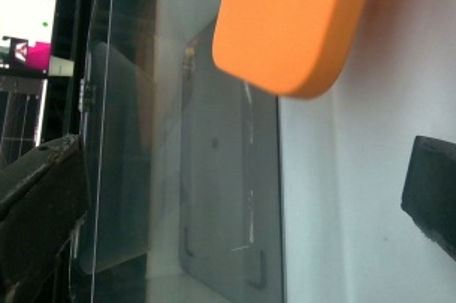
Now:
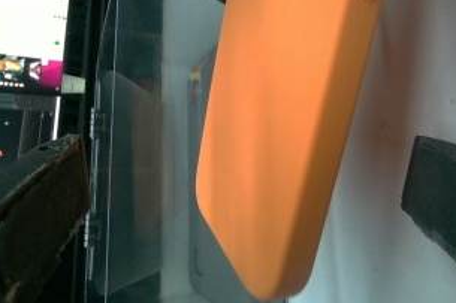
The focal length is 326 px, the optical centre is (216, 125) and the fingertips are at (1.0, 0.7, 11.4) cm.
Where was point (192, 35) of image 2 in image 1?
[189, 4]
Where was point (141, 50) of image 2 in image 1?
[135, 24]
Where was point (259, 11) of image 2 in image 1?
out of view
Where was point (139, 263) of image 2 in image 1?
[126, 244]
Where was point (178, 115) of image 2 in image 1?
[171, 96]
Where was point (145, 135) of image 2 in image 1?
[137, 112]
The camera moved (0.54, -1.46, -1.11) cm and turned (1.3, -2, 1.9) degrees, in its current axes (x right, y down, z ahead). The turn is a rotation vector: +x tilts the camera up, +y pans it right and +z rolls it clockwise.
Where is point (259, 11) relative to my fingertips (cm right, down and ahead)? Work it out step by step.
Same point in image 1: out of view, so can't triangulate
Depth ≈ 9.4 cm
Right of the camera = (x − centre x) × depth ÷ focal length = (259 − 216) × 9.4 ÷ 326 = 1.2 cm
Down from the camera = (y − centre y) × depth ÷ focal length = (11 − 125) × 9.4 ÷ 326 = -3.3 cm
From the fingertips = (right, down, depth) − fingertips = (1.2, -3.3, 9.4) − (1.0, 0.7, 11.4) = (0.2, -4.0, -2.0) cm
Would the fingertips close on that exact spot? no
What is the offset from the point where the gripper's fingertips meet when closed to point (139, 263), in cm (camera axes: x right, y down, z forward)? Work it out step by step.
Same point in image 1: (126, 244)
Lens distortion: small
Corrected for the turn = (126, 244) rotated by (-1.3, 2, -1.9) degrees = (142, 254)
Parallax in y = 254 − 263 = -9 px, too small to triangulate
Depth ≈ 32.4 cm
Right of the camera = (x − centre x) × depth ÷ focal length = (139 − 216) × 32.4 ÷ 326 = -7.7 cm
Down from the camera = (y − centre y) × depth ÷ focal length = (263 − 125) × 32.4 ÷ 326 = 13.7 cm
From the fingertips = (right, down, depth) − fingertips = (-7.7, 13.7, 32.4) − (1.0, 0.7, 11.4) = (-8.7, 13.0, 21.0) cm
Would the fingertips close on that exact spot? no
